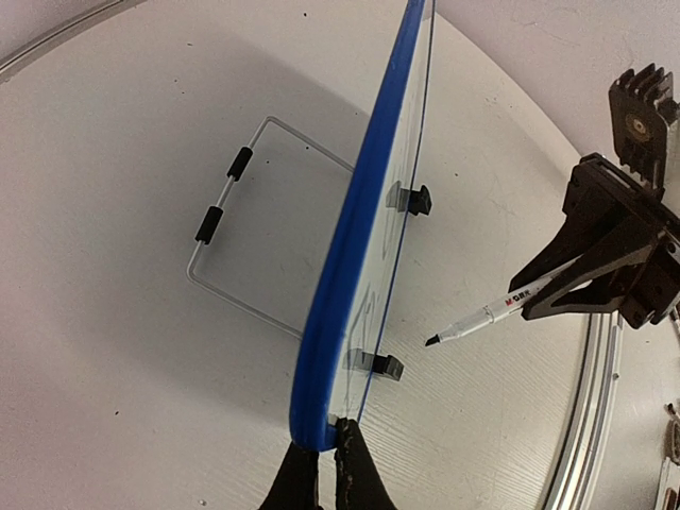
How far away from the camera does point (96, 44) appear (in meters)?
0.268

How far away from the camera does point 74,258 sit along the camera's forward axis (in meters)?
0.209

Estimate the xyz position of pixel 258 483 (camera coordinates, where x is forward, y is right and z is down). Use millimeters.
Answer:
(207, -49, 160)

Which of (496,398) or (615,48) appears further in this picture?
(615,48)

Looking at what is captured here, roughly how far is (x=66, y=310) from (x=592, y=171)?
345 mm

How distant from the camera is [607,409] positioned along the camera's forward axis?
363 mm

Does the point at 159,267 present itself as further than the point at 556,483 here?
No

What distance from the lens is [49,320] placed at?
0.188 metres

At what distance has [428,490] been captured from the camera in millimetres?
250

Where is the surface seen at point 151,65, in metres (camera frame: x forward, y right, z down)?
(0.284, -0.170, -0.174)

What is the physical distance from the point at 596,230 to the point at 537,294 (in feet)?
0.189

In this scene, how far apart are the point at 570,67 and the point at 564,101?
75mm

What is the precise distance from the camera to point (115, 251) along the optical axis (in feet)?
0.730

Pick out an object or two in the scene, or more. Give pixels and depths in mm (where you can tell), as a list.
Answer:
- wire stand [209, 225]
- marker [489, 315]: 163 mm

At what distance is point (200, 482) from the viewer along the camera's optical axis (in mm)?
192

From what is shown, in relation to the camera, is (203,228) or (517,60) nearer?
(203,228)

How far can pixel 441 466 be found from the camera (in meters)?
0.261

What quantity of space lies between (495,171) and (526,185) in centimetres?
6.7
